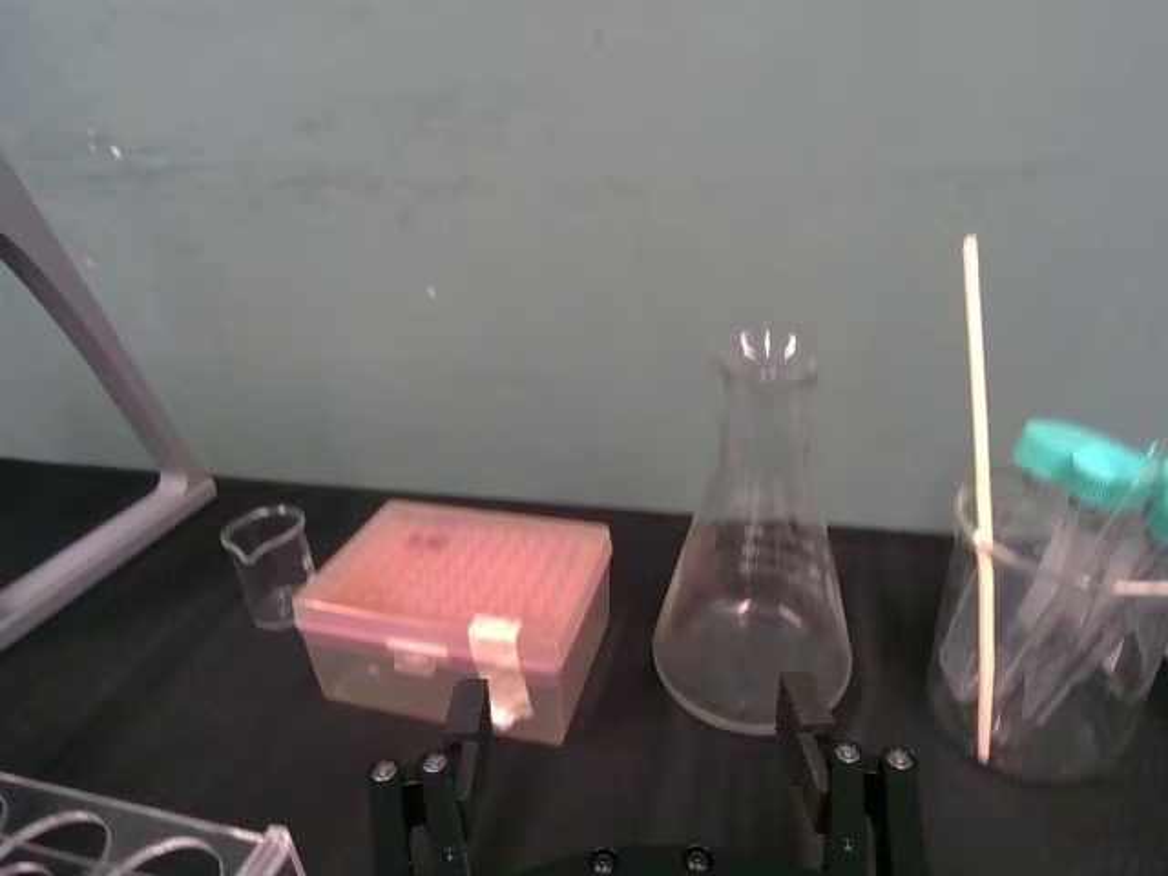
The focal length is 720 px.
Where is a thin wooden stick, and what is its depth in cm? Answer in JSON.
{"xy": [980, 495], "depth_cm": 25.9}
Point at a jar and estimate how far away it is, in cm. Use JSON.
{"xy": [1050, 659], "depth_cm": 24.6}
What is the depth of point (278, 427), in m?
0.811
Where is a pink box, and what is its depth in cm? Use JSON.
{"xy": [458, 604], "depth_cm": 29.0}
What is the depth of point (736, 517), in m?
0.265
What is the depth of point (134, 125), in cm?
67.8
